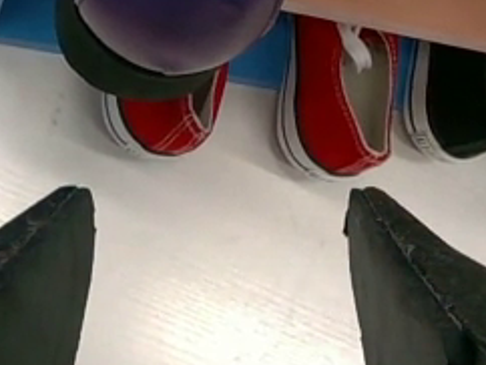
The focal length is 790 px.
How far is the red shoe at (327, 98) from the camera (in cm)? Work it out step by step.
True size ≈ 6.8 cm
Edges: (282, 94), (390, 105)
Apparent size = √((390 - 282)² + (105 - 94)²) = 109 px
Distance from the camera = focal length × true size / apparent size = 790 × 6.8 / 109 = 49.3 cm
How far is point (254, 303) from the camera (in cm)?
48.2
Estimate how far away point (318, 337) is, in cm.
49.3
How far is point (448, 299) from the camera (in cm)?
8.8
